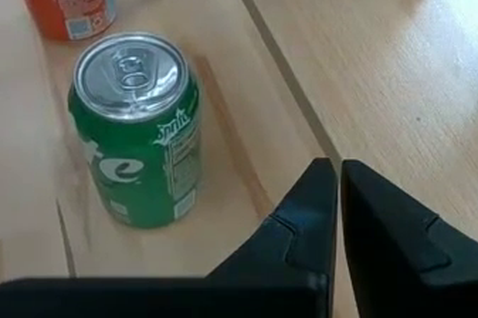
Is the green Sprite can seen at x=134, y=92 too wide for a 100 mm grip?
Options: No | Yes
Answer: No
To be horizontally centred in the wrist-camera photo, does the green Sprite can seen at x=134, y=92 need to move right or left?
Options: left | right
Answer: right
